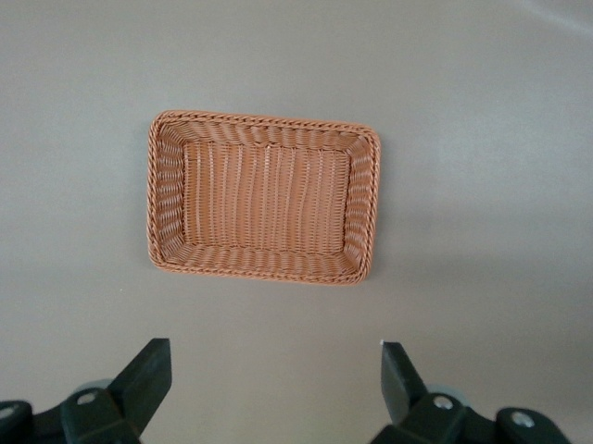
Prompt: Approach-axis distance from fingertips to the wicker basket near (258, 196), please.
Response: Approximately 43.8 centimeters.

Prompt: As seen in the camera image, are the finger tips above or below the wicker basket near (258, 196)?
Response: Below.

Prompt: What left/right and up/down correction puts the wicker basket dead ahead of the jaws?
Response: Left: 5.9 centimeters / up: 7.3 centimeters.

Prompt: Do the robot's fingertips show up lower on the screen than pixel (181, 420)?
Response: No.

